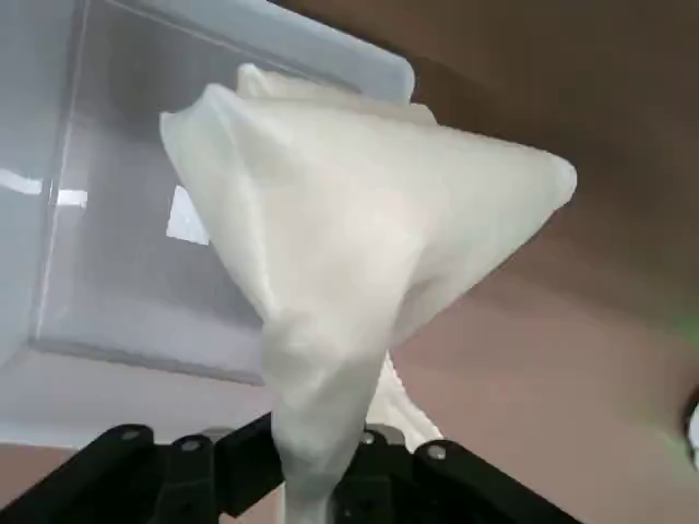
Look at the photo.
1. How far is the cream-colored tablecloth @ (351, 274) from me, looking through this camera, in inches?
4.8 in
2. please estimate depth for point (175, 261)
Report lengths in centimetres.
37.5 cm
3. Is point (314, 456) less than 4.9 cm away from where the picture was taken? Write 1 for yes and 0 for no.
0
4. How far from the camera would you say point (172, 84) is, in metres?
0.332 m
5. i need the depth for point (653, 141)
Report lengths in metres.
0.422 m
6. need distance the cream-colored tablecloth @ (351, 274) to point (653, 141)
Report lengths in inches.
17.5 in
